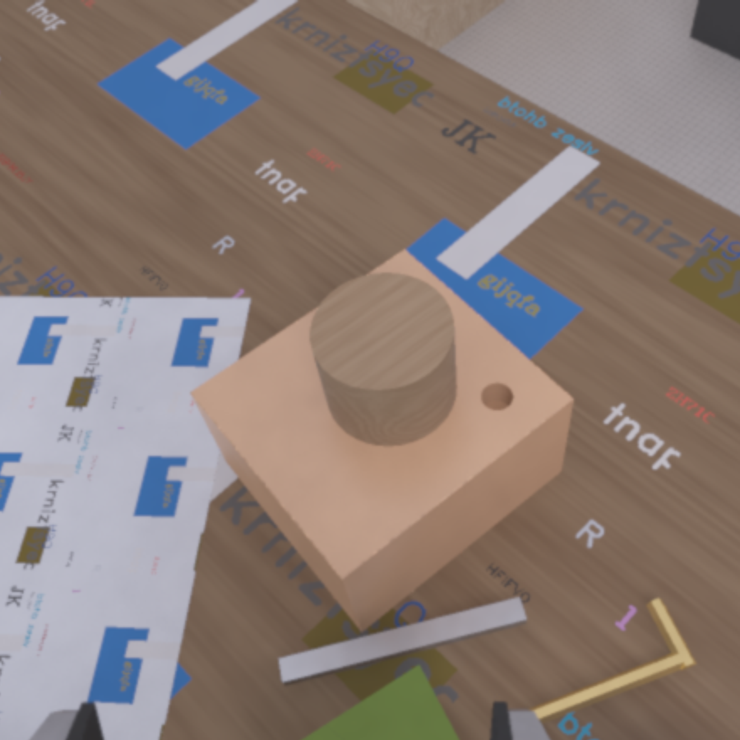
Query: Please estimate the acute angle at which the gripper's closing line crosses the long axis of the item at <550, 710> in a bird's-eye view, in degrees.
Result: 19
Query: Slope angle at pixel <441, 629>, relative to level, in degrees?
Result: 1
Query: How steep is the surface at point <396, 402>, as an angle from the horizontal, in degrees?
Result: 90
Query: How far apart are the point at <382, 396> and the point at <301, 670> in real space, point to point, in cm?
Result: 11
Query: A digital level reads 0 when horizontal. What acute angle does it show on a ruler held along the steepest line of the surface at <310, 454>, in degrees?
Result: 0
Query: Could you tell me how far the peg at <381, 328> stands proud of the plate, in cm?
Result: 4
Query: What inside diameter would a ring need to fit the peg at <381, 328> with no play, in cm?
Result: 5
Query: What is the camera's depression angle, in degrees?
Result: 55
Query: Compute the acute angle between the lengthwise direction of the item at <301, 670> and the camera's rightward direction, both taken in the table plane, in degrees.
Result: 12
